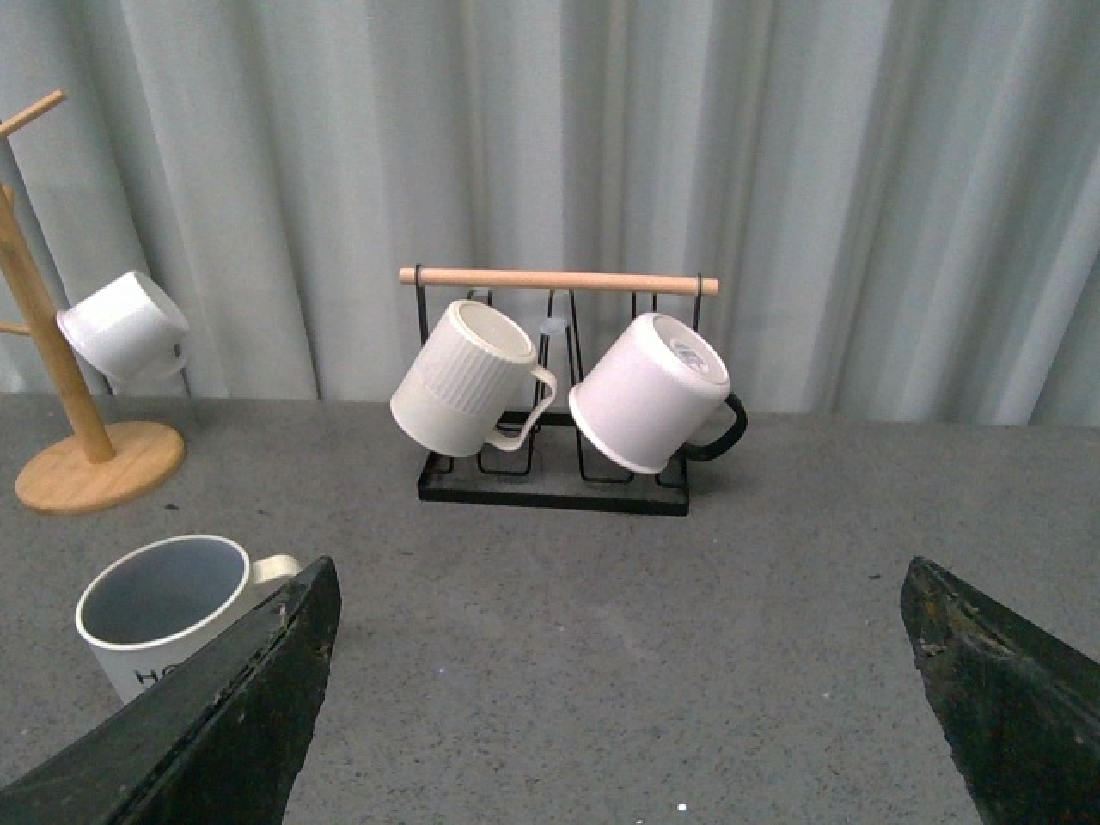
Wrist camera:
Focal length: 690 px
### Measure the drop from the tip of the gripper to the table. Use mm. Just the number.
281

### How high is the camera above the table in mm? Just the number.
351

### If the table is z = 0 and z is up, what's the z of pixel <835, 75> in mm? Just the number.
313

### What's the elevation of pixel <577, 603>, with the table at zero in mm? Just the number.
0

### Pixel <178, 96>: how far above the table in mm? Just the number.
299

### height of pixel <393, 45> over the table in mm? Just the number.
335

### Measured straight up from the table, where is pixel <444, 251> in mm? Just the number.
162

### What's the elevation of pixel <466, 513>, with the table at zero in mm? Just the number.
0

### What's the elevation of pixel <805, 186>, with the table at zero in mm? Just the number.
223

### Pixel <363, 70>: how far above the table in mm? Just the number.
317

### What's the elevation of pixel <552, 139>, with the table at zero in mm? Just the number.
263

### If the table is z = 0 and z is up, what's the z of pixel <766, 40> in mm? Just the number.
337

